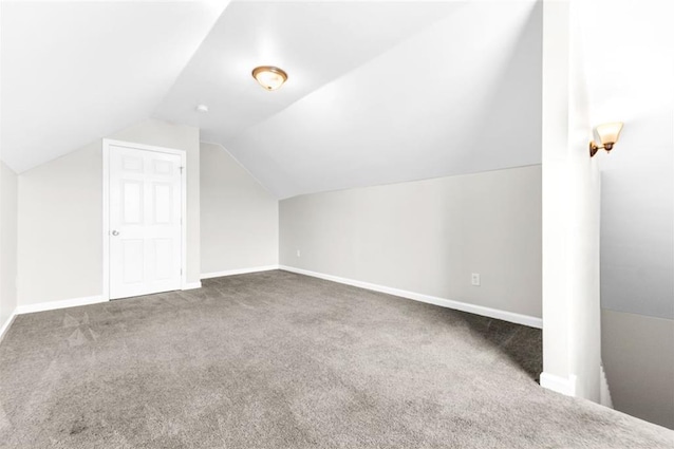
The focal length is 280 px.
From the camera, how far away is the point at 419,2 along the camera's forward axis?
6.01 feet

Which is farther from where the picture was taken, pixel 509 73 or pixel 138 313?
pixel 138 313

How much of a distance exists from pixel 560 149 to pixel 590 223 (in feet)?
4.16

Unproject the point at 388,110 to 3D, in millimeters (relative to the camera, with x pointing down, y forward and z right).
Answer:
(-1169, 2896, 523)

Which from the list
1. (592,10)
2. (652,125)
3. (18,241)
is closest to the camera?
(592,10)

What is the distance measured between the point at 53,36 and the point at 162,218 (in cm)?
288

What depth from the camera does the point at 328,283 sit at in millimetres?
4627

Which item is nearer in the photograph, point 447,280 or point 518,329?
point 518,329

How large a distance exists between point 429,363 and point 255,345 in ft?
4.47

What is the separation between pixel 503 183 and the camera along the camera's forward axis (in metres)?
2.91

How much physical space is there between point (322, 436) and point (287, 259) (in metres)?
4.64

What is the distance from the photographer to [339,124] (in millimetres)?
3361

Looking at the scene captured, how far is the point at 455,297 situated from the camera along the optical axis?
328 centimetres

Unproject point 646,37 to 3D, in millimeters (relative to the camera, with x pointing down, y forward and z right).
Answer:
(-1287, 1948, 2125)

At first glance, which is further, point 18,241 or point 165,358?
point 18,241

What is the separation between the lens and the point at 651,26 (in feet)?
6.21

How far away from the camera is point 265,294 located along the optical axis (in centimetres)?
397

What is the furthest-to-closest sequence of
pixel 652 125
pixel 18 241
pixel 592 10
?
pixel 18 241 > pixel 652 125 > pixel 592 10

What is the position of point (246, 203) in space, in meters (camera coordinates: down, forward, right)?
(-0.42, 5.63, -1.80)

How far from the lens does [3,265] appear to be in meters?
2.63

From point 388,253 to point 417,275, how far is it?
0.53 meters

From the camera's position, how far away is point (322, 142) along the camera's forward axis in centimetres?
379

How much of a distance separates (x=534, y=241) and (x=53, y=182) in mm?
5270
